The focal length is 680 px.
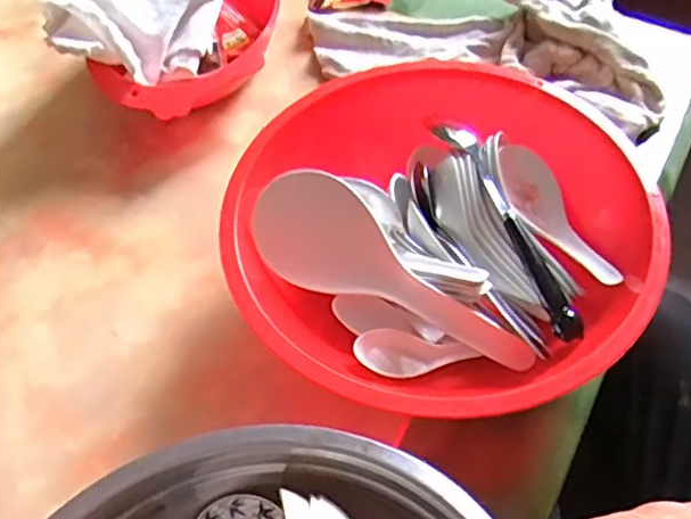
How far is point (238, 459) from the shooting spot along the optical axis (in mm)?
330

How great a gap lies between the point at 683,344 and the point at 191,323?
1.131ft

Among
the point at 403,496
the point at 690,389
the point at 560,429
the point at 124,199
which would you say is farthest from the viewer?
the point at 124,199

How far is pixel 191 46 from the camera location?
1.787 ft

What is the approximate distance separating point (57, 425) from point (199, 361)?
0.088 meters

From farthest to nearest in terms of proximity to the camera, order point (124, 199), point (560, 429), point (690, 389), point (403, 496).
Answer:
point (124, 199) > point (690, 389) > point (560, 429) > point (403, 496)

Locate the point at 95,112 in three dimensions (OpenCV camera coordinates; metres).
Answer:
(-0.194, -0.114, 0.565)

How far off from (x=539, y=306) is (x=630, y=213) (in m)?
0.086

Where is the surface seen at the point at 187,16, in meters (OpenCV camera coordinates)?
(-0.118, -0.183, 0.546)

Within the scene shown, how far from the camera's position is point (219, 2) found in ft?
1.852

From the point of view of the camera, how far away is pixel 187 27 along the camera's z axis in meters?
0.549

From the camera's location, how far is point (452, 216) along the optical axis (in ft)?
1.411

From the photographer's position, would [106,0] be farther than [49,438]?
Yes

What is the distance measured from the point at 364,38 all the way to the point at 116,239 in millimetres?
263

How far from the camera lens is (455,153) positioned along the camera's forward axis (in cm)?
43.6

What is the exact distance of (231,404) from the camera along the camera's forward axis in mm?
416

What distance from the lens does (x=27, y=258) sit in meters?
0.489

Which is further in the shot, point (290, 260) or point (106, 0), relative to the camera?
point (106, 0)

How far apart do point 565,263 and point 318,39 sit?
0.984 ft

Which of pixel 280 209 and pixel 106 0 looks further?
pixel 106 0

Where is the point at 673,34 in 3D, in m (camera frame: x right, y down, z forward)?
(0.282, -0.193, 0.572)

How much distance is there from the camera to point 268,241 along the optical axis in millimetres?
412

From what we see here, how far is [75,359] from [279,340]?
0.163 m
